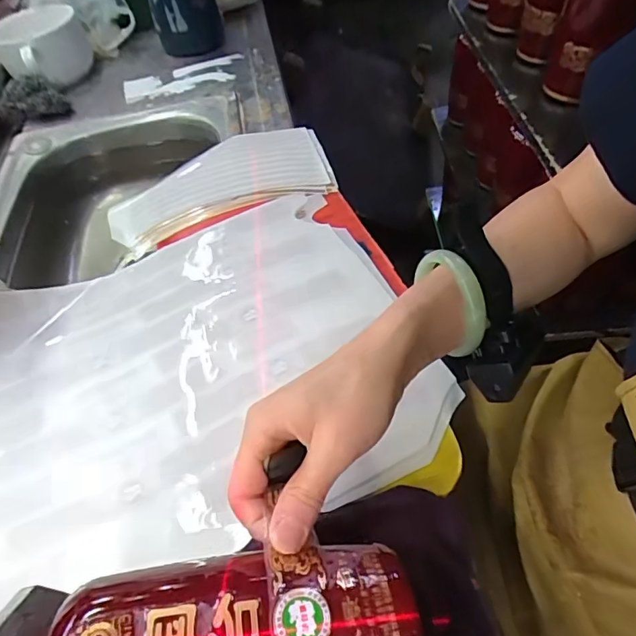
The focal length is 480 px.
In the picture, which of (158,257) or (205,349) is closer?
(205,349)

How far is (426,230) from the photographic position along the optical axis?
4.579ft

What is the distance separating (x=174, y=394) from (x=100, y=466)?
7.9cm

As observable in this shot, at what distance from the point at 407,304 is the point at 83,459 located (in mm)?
287

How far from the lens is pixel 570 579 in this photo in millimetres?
314

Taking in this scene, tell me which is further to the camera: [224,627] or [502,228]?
[502,228]

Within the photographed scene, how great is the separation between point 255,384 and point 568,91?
57.4 cm

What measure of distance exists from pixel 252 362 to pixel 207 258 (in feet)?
0.501

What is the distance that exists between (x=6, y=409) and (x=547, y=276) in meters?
0.466

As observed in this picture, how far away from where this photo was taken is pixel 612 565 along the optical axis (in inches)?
12.15

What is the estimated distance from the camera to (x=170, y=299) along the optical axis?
19.09 inches

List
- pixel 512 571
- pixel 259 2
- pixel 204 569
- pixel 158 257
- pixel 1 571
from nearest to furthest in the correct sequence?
pixel 204 569 → pixel 1 571 → pixel 512 571 → pixel 158 257 → pixel 259 2

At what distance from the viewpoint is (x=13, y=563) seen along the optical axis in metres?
0.347

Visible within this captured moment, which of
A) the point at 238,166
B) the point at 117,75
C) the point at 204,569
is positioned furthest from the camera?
the point at 117,75

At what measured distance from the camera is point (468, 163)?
41.99 inches

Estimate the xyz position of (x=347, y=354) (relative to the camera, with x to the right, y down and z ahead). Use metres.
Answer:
(0.017, 0.021, 0.271)

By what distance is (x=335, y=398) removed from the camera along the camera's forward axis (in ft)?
0.831

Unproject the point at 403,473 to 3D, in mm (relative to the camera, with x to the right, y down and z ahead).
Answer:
(63, 114, 345)

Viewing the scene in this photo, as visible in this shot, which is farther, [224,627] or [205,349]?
[205,349]

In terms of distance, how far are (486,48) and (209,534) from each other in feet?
2.716

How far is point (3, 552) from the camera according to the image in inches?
13.89

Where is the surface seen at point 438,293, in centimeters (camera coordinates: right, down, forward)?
(7.6, -1.6, 30.1)

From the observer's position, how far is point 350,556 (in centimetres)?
23.8
